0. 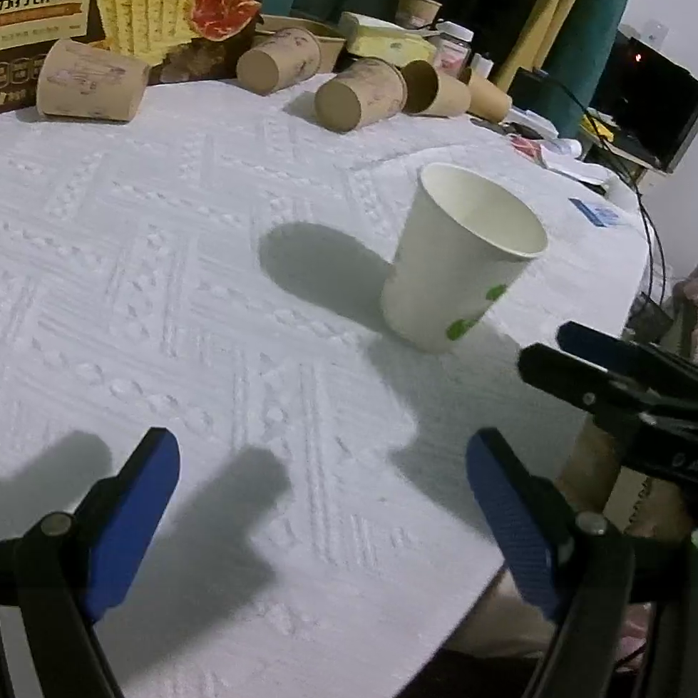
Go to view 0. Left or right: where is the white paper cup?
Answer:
Right
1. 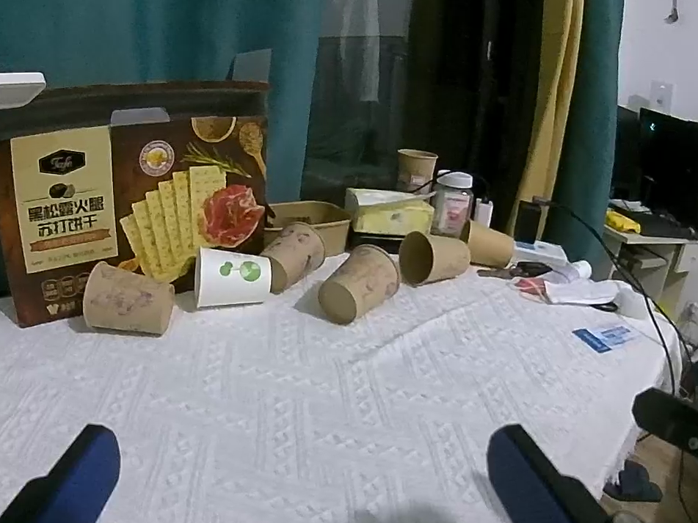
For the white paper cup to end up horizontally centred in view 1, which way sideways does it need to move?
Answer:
Right
